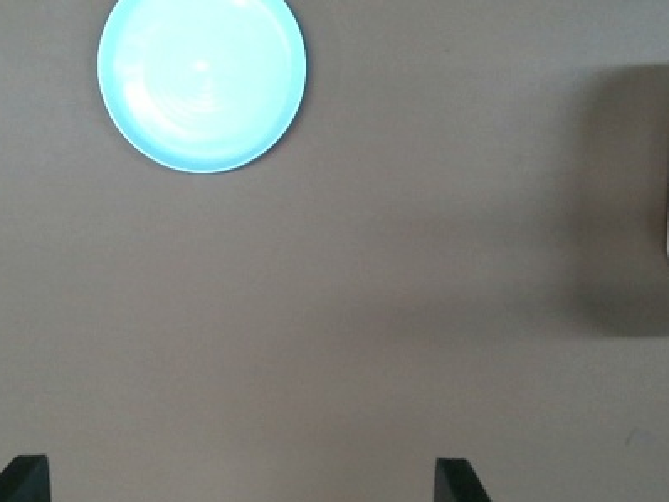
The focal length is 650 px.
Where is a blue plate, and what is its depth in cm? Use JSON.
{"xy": [200, 49], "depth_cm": 58.8}
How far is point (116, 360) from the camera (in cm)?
63.8
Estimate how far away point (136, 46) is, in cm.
58.6
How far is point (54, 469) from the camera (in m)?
0.656
